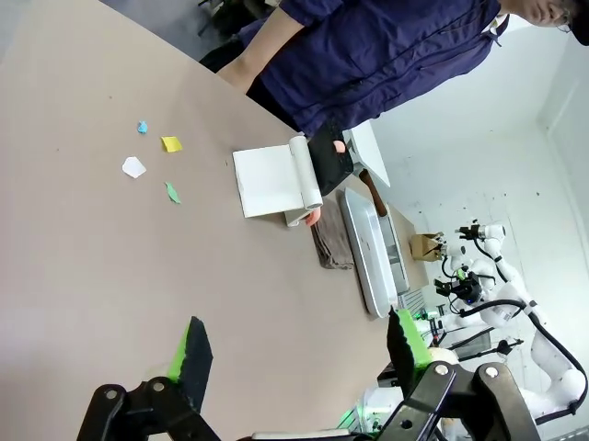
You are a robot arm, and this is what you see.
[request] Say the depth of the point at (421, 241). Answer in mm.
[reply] Approximately 2689 mm.
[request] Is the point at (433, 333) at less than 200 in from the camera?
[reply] Yes.
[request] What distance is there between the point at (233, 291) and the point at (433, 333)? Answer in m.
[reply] Approximately 2.056 m.
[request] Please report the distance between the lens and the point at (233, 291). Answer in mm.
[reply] Approximately 389 mm.
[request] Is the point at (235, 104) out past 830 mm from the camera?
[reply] No.
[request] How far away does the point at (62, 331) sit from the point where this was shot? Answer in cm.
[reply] Approximately 19.4 cm.
